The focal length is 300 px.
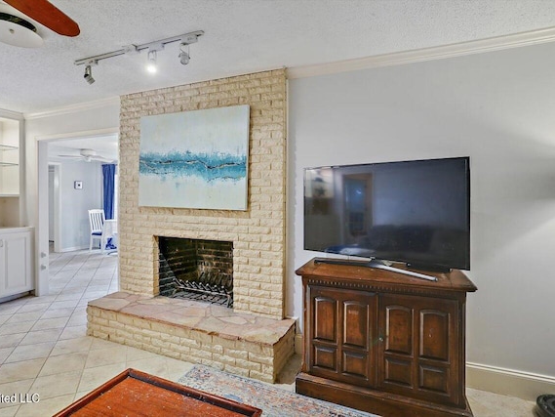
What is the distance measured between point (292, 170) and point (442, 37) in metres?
1.42

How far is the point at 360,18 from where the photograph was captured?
1.86 meters

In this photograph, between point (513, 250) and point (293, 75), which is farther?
point (293, 75)

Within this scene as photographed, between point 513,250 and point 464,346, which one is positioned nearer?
point 464,346

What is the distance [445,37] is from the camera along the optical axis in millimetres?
2087

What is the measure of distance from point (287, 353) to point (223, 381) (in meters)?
0.56

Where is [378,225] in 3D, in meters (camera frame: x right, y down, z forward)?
(0.70, 0.12, 2.09)

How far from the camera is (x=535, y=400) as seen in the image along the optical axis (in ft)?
6.74

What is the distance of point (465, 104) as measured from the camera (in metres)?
2.20

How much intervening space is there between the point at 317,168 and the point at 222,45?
1.14 meters

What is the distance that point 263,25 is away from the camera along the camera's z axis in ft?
6.33

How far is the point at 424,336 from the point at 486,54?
197 cm

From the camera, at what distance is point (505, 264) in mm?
2128

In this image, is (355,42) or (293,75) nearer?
(355,42)

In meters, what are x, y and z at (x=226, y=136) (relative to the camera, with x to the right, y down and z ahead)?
(-0.47, -0.66, 2.72)

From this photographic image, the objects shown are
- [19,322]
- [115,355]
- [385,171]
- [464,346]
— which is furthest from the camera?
[19,322]

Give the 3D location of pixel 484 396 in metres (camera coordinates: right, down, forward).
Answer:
(1.42, 1.29, 2.11)

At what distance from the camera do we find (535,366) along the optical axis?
208 cm

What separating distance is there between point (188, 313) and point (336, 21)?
8.37 feet

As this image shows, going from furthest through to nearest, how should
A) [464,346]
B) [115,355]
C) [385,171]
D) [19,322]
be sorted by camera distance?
[19,322]
[115,355]
[385,171]
[464,346]

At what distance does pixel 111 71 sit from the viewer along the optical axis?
259 cm

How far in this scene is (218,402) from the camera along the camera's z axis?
4.41 ft

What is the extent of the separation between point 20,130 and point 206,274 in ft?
10.7
